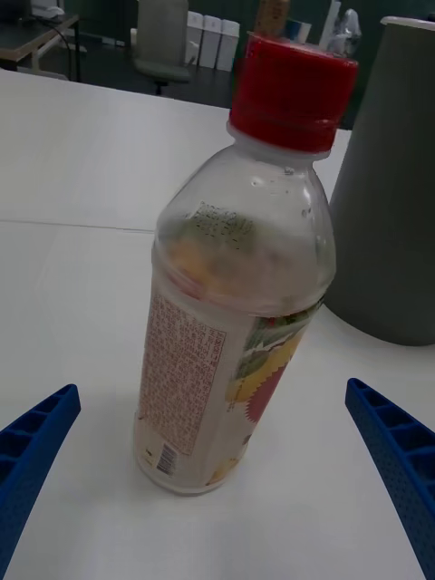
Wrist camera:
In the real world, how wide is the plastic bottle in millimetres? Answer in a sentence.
That'd be about 61 millimeters.
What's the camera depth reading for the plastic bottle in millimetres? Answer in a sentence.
Its depth is about 107 millimeters.
